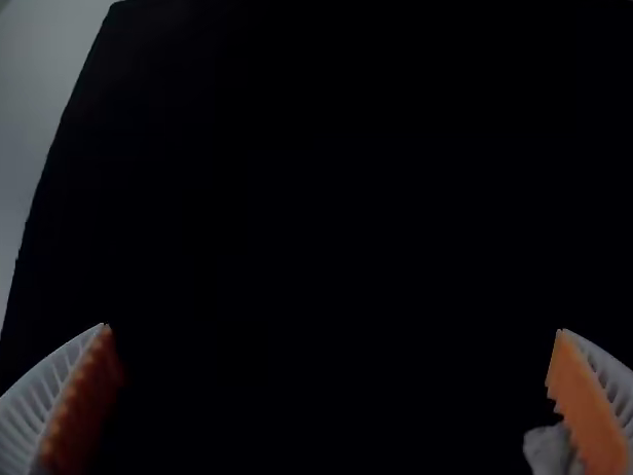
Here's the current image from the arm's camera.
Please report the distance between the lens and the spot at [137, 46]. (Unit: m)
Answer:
That's 0.562 m.
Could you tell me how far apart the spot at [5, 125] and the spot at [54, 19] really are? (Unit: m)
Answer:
Looks like 0.236 m.
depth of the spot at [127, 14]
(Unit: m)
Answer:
The spot at [127, 14] sits about 0.616 m away.
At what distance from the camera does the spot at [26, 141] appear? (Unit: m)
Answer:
Looks like 0.477 m.
